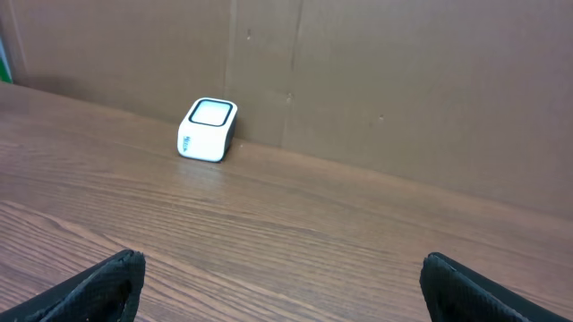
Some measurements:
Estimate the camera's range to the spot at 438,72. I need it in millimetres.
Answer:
518mm
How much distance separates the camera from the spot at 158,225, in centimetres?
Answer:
37.4cm
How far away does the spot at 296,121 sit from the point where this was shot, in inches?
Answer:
24.7in
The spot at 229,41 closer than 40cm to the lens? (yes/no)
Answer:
no
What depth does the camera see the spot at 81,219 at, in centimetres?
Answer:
36.2cm
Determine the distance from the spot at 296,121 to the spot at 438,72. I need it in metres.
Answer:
0.282m
